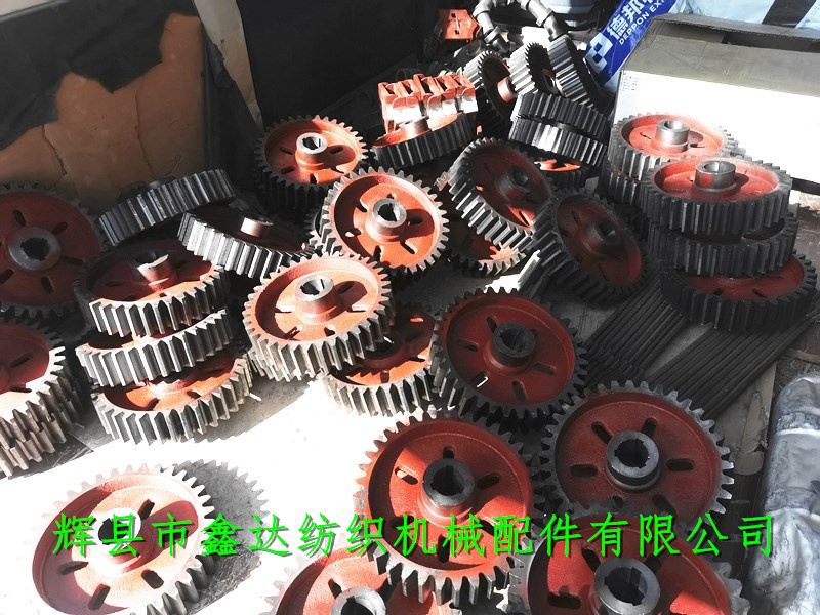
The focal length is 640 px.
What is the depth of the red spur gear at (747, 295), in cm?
107.3
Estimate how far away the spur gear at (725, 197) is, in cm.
108.6
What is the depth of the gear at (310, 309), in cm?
98.1
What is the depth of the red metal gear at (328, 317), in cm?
98.1
